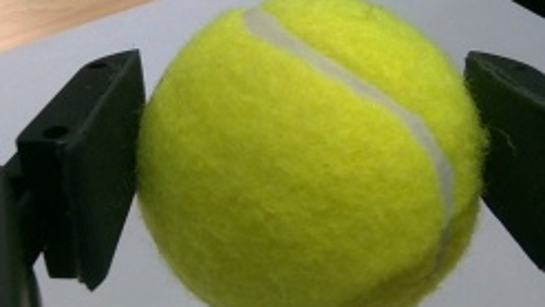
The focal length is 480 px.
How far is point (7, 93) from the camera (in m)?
0.34
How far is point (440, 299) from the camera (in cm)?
28.5
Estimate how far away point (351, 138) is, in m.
0.08
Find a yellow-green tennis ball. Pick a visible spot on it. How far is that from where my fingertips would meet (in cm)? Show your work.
Where the fingertips would meet: pixel (292, 105), depth: about 10.8 cm
Yellow-green tennis ball: pixel (312, 142), depth: about 7.7 cm
Ahead = object depth - fingertip depth = 7.7 - 10.8 = -3.1 cm
Right of the fingertips: about 0.2 cm
Down from the fingertips: about 0.7 cm
Total distance = sqrt(ahead^2 + right^2 + down^2) = sqrt((-3.1)^2 + 0.2^2 + 0.7^2) = 3.2 cm
